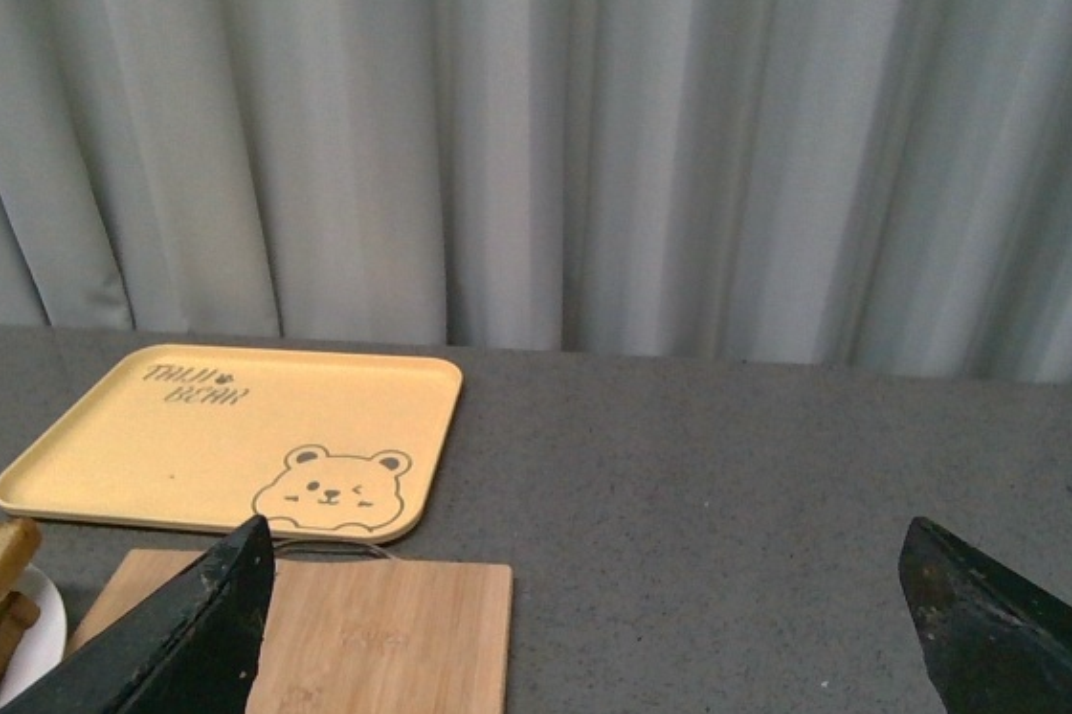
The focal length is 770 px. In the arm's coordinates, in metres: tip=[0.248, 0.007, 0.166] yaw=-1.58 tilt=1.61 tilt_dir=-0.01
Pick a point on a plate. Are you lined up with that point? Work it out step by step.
Plate: at (41, 647)
Spot straight below the gripper: below the picture
Error right in the picture ≈ -0.264 m
Error up in the picture ≈ 0.208 m
Picture right, in the arm's axes = (cos(yaw), sin(yaw)) = (cos(-1.58), sin(-1.58)) = (-0.009, -1.000)
Picture up, in the arm's axes = (-sin(yaw), cos(yaw)) = (1.000, -0.009)
Move = error right * picture right + error up * picture up = -0.264 * (-0.009, -1.000) + 0.208 * (1.000, -0.009) = (0.210, 0.262) m
Goal = tip + move = (0.248, 0.007) + (0.210, 0.262) = (0.458, 0.269) m
Distance to move = sqrt(0.210^2 + 0.262^2) = 0.336 m
Lined up (within 0.02 m)? 0.336 >= 0.02, so no
